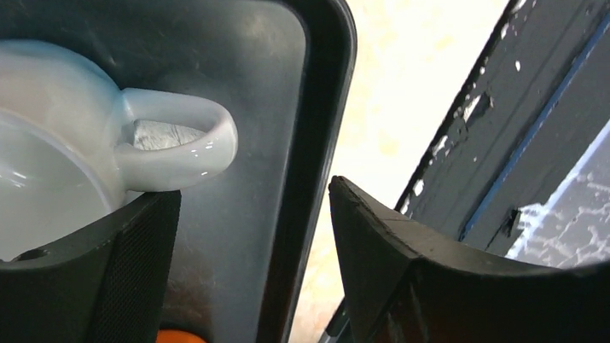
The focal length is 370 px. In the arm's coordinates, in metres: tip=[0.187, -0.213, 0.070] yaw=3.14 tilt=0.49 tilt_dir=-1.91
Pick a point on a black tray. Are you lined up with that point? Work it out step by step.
Black tray: pixel (224, 29)
Going straight down, the gripper lands at: (235, 131)
Error right in the picture ≈ -0.005 m
Error up in the picture ≈ 0.055 m
Picture right, in the arm's axes = (cos(yaw), sin(yaw)) = (cos(3.14), sin(3.14)) = (-1.000, 0.002)
Picture up, in the arm's axes = (-sin(yaw), cos(yaw)) = (-0.002, -1.000)
Move = error right · picture right + error up · picture up = -0.005 · (-1.000, 0.002) + 0.055 · (-0.002, -1.000) = (0.005, -0.055) m
Goal = tip + move = (0.187, -0.213) + (0.005, -0.055) = (0.192, -0.268) m
Length of the move = √(0.005² + (-0.055)²) = 0.055 m
Lined up (within 0.02 m)? 0.055 ≥ 0.02, so no
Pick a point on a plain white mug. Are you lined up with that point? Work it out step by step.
Plain white mug: pixel (15, 163)
Going straight down, the gripper lands at: (235, 131)
Error right in the picture ≈ -0.105 m
Error up in the picture ≈ 0.000 m
Picture right, in the arm's axes = (cos(yaw), sin(yaw)) = (cos(3.14), sin(3.14)) = (-1.000, 0.002)
Picture up, in the arm's axes = (-sin(yaw), cos(yaw)) = (-0.002, -1.000)
Move = error right · picture right + error up · picture up = -0.105 · (-1.000, 0.002) + 0.000 · (-0.002, -1.000) = (0.105, 0.000) m
Goal = tip + move = (0.187, -0.213) + (0.105, 0.000) = (0.292, -0.213) m
Length of the move = √(0.105² + 0.000²) = 0.105 m
Lined up (within 0.02 m)? 0.105 ≥ 0.02, so no
